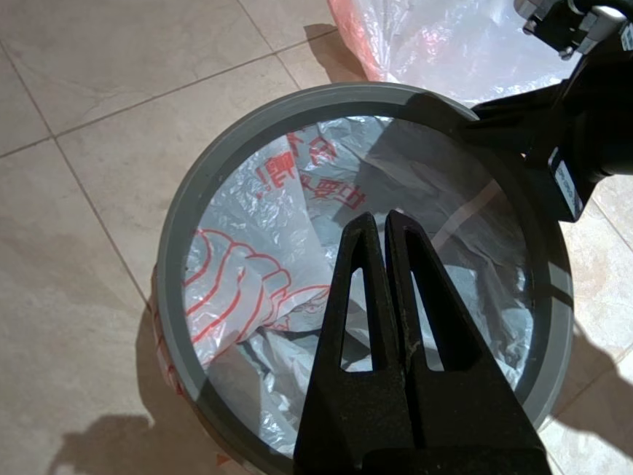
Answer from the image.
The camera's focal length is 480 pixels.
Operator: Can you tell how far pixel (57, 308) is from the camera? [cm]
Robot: 54.1 cm.
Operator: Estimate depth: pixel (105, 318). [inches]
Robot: 21.4 in.
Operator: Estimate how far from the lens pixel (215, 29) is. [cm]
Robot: 71.0 cm.
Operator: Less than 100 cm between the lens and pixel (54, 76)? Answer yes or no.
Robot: Yes.
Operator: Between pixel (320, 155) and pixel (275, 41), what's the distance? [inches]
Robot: 18.9 in.
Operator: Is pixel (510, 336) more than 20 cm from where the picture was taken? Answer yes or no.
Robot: Yes.
